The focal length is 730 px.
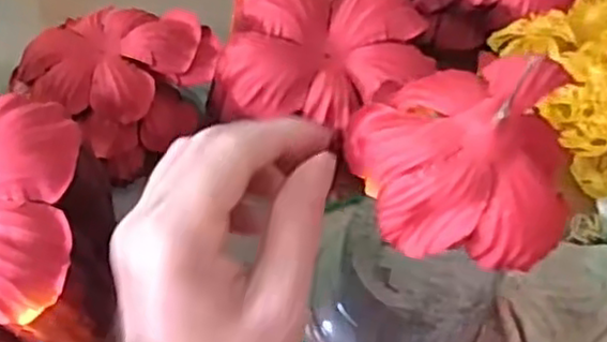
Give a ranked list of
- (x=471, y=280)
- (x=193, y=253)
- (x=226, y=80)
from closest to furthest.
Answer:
(x=193, y=253), (x=471, y=280), (x=226, y=80)

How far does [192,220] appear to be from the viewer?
246 millimetres

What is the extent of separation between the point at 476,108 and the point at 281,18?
17.6cm

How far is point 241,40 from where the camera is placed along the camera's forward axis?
40.4cm

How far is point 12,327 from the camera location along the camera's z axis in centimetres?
28.1

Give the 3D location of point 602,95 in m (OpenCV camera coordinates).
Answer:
(0.152, -0.038, 0.418)

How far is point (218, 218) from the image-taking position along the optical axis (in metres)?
0.252

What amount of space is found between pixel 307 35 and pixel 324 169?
0.153 meters

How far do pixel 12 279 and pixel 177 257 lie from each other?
0.082 metres

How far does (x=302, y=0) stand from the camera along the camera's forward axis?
413 mm

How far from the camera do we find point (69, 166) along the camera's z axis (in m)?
0.305

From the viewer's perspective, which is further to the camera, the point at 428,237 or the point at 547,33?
the point at 547,33

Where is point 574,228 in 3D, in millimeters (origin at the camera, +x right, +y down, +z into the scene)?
(140, 32, 415)

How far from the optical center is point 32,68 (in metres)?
0.400

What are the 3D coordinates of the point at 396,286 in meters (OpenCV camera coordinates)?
(0.039, 0.050, 0.323)

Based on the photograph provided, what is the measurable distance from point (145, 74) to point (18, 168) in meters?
0.114

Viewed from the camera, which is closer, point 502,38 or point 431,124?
point 431,124

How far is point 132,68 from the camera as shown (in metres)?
0.397

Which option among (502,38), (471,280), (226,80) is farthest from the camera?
(502,38)

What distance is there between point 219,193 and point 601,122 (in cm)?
25.0

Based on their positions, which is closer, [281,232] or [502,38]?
[281,232]

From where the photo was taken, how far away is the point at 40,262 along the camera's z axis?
11.13 inches

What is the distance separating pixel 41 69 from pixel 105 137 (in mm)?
54
